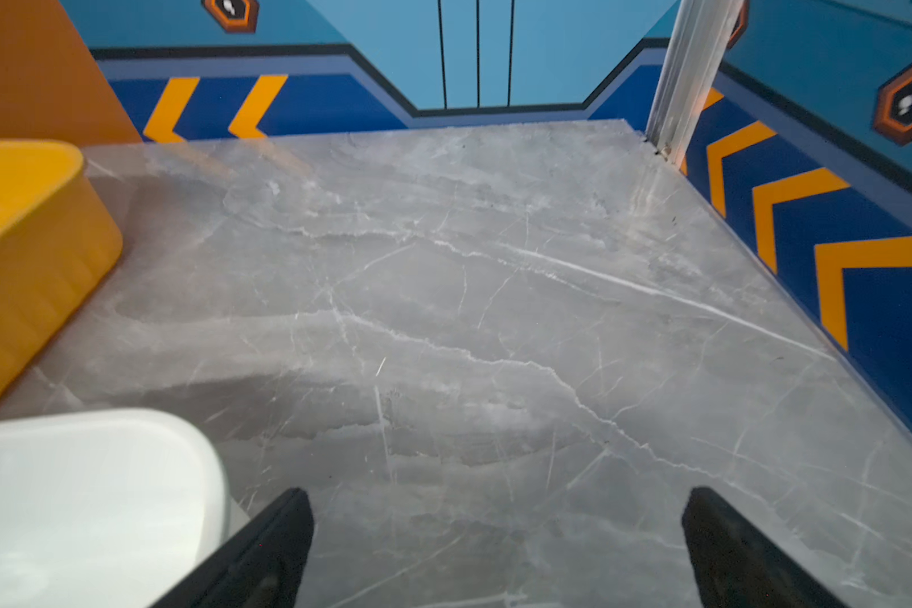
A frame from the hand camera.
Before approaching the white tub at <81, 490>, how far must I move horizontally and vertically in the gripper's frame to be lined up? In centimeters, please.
left: 15.9 cm; down: 4.6 cm
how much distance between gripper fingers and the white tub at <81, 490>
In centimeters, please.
17.0 cm
